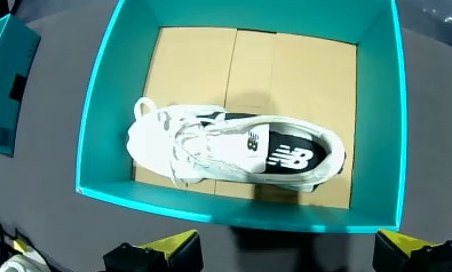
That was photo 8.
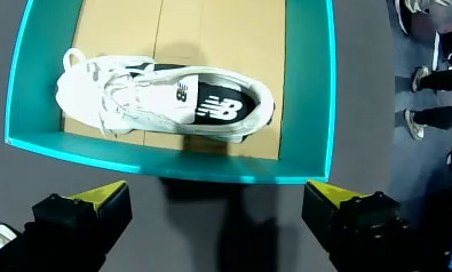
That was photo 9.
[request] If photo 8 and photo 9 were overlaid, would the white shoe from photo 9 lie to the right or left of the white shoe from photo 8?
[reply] left
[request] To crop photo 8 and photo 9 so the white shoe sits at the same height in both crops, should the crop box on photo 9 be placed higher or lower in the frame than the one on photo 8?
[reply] higher
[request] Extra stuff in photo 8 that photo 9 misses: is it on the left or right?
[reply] left
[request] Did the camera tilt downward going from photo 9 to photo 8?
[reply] no
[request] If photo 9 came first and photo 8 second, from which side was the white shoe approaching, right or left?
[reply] left
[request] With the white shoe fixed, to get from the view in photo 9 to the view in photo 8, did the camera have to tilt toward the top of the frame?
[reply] yes
